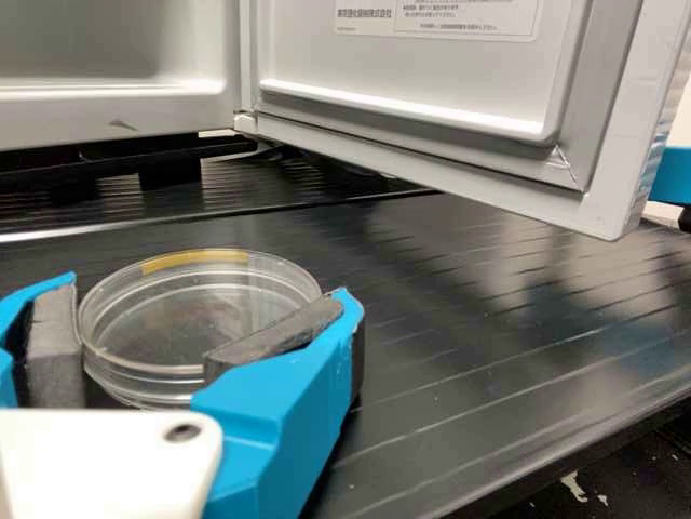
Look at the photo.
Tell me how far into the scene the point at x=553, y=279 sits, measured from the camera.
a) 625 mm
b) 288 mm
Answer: b) 288 mm
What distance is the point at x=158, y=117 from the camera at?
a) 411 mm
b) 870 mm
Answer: a) 411 mm
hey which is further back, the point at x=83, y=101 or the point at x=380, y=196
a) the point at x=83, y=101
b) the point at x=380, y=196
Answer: b) the point at x=380, y=196
